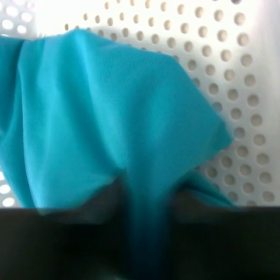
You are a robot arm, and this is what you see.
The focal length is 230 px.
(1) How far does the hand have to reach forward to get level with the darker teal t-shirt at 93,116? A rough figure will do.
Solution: Looks like 0.02 m.
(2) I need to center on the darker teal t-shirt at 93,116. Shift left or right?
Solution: Left, as far as I can tell.
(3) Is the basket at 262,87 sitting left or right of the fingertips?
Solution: right
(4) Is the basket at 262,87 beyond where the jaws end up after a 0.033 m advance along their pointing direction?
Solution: no
